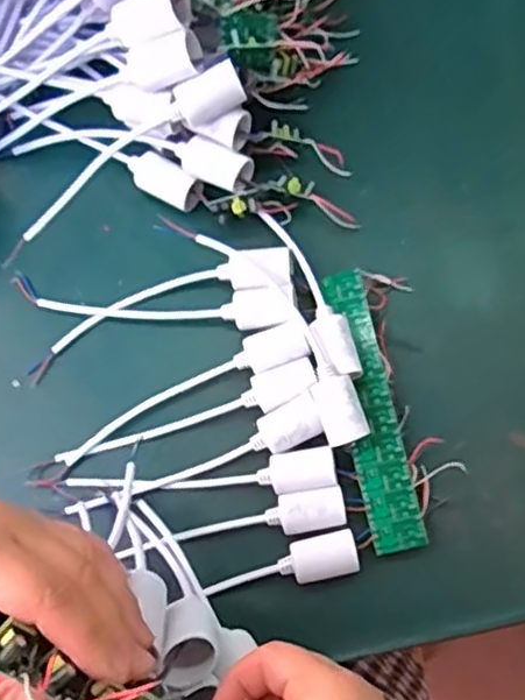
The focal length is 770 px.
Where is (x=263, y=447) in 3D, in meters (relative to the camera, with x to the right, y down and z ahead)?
(0.001, 0.070, 0.533)

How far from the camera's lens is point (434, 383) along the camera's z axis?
1.820 ft

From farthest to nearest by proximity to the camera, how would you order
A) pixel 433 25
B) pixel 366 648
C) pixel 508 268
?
pixel 433 25
pixel 508 268
pixel 366 648

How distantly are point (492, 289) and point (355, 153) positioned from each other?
0.484ft

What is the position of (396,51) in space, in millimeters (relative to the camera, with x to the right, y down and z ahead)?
(108, -231, 640)

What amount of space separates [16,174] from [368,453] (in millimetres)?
344

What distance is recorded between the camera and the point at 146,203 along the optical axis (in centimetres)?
60.4

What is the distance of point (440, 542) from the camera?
0.514m

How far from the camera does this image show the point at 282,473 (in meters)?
0.522

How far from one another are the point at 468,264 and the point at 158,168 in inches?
9.46

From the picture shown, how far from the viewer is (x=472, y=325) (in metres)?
0.572

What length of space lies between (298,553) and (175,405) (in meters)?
0.138

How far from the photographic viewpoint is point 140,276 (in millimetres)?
586

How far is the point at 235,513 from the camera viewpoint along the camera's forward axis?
0.521 m

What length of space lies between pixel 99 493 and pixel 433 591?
0.242 meters

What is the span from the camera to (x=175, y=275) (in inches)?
22.86

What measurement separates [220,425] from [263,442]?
34 millimetres

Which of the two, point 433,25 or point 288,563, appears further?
point 433,25

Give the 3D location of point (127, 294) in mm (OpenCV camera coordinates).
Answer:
(-97, -37, 585)

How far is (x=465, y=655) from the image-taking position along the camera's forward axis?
1.167m

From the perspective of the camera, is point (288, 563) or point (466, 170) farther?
point (466, 170)

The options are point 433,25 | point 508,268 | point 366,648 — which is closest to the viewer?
point 366,648

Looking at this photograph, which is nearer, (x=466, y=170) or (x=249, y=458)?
(x=249, y=458)
